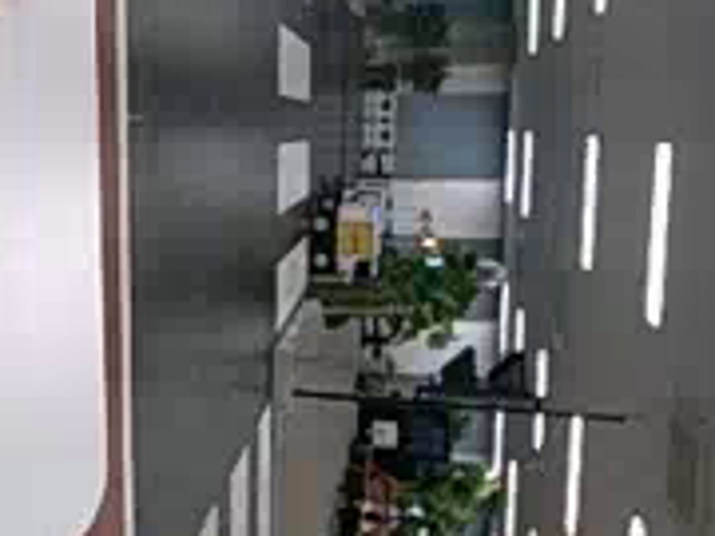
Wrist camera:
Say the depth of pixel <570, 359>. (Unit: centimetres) About 964.3 centimetres from the camera.
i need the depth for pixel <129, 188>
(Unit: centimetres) Maybe 312.7 centimetres.
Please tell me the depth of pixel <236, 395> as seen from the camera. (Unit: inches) 207.4 inches.
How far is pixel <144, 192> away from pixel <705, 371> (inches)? 144.5 inches
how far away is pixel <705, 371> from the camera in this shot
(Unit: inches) Around 217.9 inches.
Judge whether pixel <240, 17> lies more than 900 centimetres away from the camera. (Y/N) N
